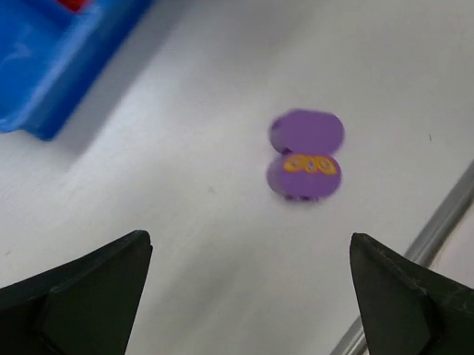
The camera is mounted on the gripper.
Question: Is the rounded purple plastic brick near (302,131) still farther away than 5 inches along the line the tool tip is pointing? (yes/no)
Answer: Yes

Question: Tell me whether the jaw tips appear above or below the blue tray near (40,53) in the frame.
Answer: The jaw tips appear below the blue tray near (40,53) in the frame.

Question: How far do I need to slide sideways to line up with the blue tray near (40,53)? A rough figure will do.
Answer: Should be 7 inches to the left.

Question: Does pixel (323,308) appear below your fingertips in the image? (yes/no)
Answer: Yes.

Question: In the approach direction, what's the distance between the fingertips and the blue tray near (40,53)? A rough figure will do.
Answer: About 7 inches along the axis.

